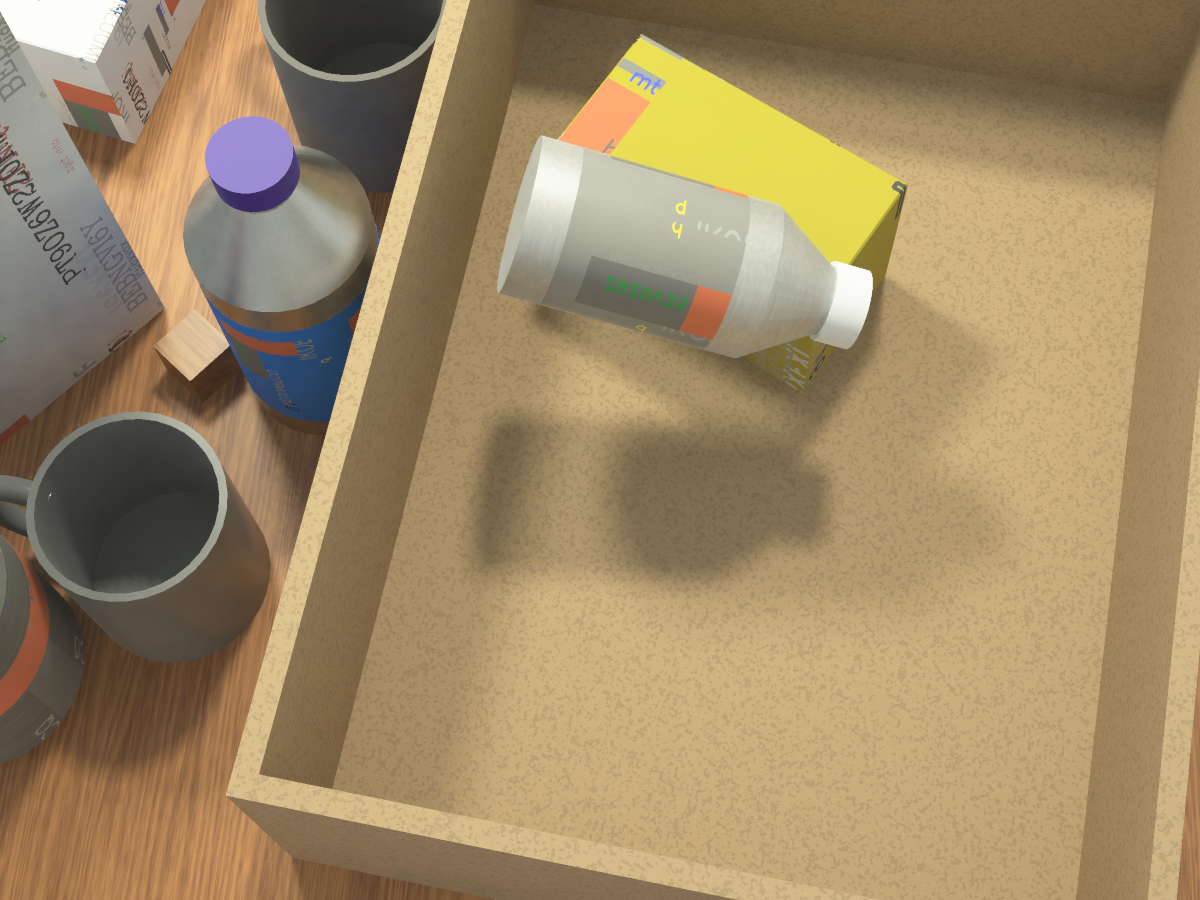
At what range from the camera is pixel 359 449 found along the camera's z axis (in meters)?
0.665

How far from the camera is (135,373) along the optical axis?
79.3 centimetres

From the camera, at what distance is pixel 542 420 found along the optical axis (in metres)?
0.776

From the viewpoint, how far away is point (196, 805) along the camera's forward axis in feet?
2.377

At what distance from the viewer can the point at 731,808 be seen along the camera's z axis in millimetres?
715

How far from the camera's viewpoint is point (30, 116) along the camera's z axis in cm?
64.9

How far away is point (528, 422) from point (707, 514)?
84mm

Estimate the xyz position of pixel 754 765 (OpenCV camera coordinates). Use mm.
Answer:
(59, 121, 721)

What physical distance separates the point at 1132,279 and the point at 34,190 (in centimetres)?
44.3

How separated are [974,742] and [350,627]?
0.242 metres

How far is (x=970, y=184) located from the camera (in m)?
0.811

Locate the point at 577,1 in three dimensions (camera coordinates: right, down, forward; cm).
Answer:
(-1.0, -20.1, 84.2)

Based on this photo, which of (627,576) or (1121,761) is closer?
(1121,761)

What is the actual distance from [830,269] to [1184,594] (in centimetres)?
16.8

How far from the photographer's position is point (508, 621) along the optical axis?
74.5 cm

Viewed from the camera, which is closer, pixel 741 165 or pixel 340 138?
pixel 741 165

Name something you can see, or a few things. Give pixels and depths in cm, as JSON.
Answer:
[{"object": "mug", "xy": [142, 533], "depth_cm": 76.2}, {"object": "block", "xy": [197, 356], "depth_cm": 76.9}]

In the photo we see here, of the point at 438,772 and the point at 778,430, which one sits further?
the point at 778,430
